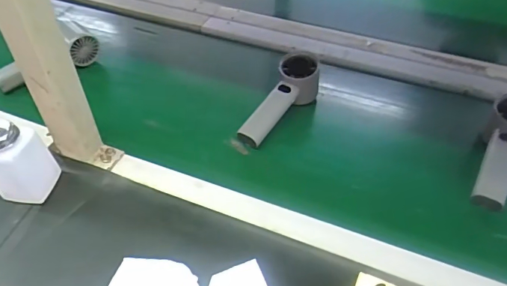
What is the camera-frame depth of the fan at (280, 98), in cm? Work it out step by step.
Edge pixels: (312, 53), (254, 148)
Real size parallel to the image plane: about 15.3 cm
Size in pixels = sqrt((312 - 254)^2 + (148 - 53)^2) = 111 px
Focal length: about 420 px
Depth = focal length * real size / size in pixels = 420 * 15.3 / 111 = 57.9 cm
